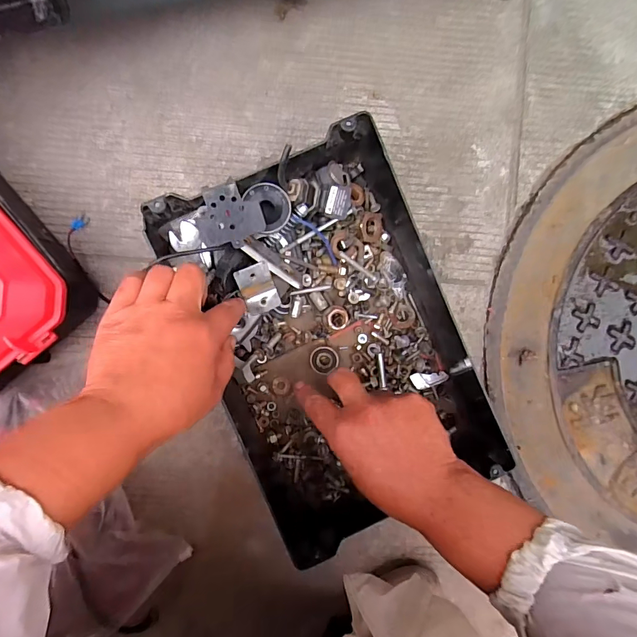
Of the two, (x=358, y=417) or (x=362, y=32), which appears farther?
(x=362, y=32)

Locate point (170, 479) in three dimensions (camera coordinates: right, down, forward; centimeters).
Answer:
(-15.4, 16.7, 43.2)

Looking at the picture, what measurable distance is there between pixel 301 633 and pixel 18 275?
1.472 feet

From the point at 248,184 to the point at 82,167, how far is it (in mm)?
187

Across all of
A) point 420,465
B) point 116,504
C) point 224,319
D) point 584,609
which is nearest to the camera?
point 584,609

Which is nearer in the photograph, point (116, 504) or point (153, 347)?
point (153, 347)

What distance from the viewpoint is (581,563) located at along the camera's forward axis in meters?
0.23

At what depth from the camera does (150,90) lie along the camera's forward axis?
420 millimetres

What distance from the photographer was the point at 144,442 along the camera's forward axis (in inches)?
9.77

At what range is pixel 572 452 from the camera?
45.8cm

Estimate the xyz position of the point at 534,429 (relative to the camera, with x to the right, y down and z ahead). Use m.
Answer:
(0.239, 0.122, 0.457)

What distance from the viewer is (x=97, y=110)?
417mm

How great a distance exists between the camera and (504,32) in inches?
17.31

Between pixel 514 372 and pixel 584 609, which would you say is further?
pixel 514 372

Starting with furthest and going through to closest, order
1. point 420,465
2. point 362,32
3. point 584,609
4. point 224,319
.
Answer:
point 362,32, point 224,319, point 420,465, point 584,609

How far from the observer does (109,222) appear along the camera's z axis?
1.382 ft

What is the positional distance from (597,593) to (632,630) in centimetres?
1.8

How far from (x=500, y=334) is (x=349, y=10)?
0.38 meters

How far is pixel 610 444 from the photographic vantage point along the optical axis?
45.9 centimetres

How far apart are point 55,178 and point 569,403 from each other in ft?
1.94

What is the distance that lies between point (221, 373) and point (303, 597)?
296mm

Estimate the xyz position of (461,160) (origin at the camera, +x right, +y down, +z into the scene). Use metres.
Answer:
(0.152, -0.168, 0.441)

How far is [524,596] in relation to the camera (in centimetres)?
23.6
